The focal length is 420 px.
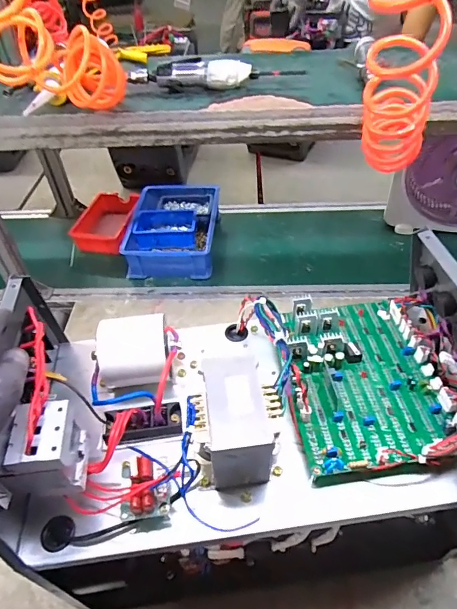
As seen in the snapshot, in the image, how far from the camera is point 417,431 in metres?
0.418

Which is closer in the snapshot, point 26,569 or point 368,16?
point 26,569

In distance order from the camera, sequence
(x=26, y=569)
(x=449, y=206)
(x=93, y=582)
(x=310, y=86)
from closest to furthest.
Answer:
(x=26, y=569)
(x=93, y=582)
(x=310, y=86)
(x=449, y=206)

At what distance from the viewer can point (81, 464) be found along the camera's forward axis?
388 mm

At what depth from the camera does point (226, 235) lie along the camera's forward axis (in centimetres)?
111.3

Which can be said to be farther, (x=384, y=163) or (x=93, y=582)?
(x=384, y=163)

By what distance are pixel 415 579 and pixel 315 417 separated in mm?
323

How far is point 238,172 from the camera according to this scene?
1364 millimetres

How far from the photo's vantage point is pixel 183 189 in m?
1.143

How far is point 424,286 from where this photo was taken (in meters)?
0.491

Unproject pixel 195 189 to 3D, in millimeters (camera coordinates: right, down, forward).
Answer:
(-88, -309, 1132)

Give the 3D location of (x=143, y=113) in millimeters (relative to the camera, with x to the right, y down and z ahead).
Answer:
(-144, -323, 712)

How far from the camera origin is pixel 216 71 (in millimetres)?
732

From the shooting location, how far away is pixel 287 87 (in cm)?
73.5

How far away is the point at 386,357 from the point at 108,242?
782 mm

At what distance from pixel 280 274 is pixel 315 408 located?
0.591 m

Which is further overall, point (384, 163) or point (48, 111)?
point (48, 111)

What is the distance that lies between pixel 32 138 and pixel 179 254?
1.194 ft

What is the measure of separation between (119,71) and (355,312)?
0.516 m

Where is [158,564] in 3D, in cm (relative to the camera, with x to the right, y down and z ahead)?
(-9.1, 33.8, 54.7)

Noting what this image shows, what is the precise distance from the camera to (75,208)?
4.036ft

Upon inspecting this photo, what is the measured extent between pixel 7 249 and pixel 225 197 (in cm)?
61.6

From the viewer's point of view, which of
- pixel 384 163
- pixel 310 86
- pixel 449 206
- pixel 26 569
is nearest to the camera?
pixel 26 569
